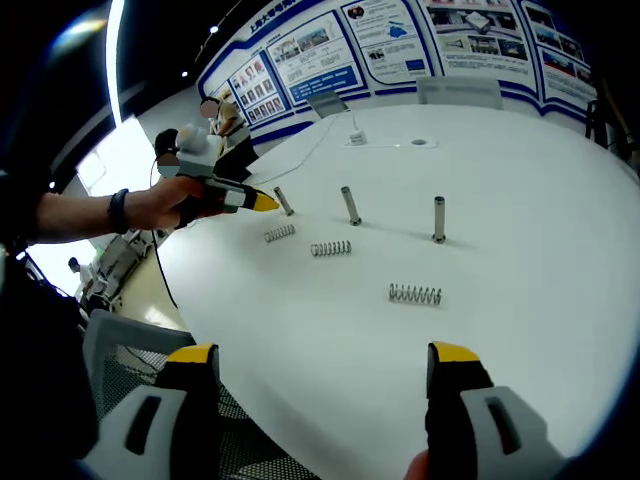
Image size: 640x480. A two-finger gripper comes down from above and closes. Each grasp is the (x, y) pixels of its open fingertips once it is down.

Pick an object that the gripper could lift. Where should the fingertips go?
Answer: [[428, 310], [435, 283]]

